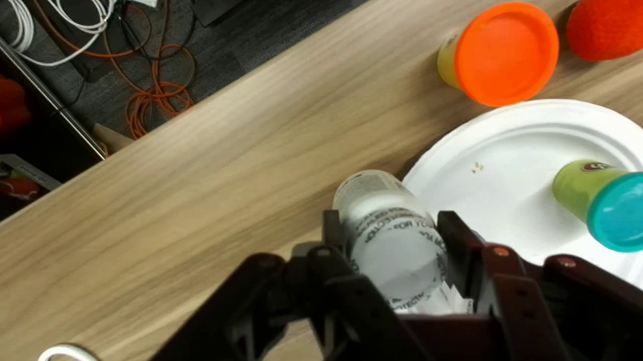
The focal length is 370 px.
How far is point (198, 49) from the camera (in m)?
1.228
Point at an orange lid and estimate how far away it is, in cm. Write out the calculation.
Position in the image: (508, 43)
Edges: (455, 67), (558, 40)
Size in the image = √((558 − 455)² + (67 − 40)²) = 106 px
Actual size ≈ 5.2 cm
Depth = focal length × actual size ÷ size in the image = 370 × 5.2 ÷ 106 = 18.2 cm
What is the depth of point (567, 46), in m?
0.239
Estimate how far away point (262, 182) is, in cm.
26.0
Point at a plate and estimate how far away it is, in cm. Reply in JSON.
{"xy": [483, 174], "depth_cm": 26.3}
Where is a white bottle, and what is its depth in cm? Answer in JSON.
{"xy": [396, 243], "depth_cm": 14.1}
